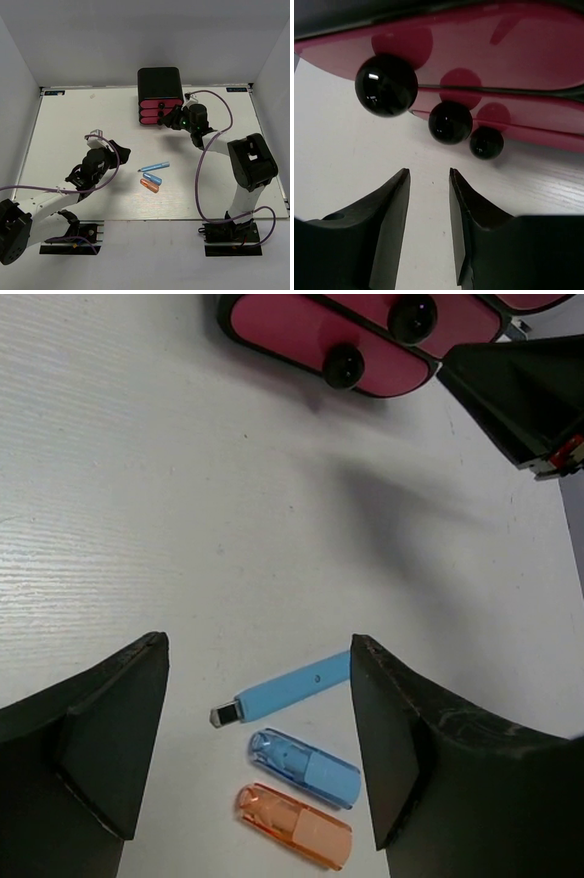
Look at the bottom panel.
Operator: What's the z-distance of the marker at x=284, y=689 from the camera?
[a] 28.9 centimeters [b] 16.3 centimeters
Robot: a
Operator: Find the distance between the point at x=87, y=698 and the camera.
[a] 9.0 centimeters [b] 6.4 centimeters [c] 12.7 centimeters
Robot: a
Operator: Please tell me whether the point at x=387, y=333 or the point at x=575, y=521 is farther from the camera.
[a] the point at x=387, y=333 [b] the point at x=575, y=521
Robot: b
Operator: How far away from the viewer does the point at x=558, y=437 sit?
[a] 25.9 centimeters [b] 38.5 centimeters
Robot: a
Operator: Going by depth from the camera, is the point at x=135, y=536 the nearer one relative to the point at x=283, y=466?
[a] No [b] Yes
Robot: b
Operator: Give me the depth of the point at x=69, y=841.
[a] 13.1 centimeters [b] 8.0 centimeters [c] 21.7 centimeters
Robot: b
